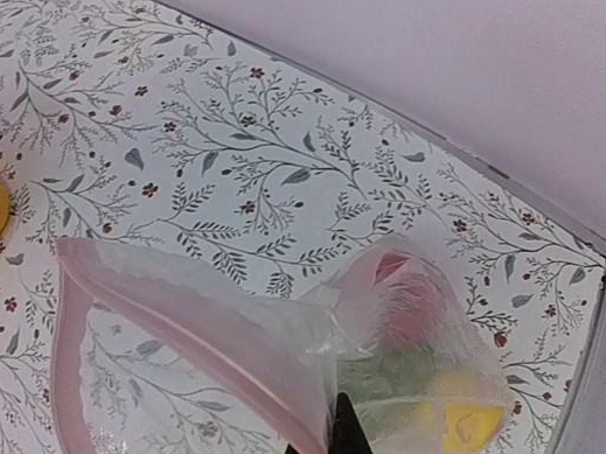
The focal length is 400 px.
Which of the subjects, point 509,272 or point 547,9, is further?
point 509,272

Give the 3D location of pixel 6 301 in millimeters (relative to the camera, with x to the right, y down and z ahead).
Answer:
(-316, 84, 339)

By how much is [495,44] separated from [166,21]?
1.434 ft

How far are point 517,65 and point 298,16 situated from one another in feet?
0.842

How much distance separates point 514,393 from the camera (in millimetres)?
334

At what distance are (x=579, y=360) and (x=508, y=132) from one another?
0.883ft

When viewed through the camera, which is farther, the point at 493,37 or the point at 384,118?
the point at 384,118

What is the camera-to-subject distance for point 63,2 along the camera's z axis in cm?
51.5

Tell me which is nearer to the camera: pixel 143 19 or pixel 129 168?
pixel 129 168

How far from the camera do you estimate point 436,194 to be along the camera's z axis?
16.22 inches

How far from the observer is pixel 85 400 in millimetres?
312

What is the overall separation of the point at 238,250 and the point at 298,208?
73 mm

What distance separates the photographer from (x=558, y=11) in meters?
0.251

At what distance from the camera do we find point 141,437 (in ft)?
1.004

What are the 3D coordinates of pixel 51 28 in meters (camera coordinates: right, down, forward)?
(-0.404, -0.306, 0.490)

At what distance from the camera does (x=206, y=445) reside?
1.012 feet

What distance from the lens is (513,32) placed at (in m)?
0.295
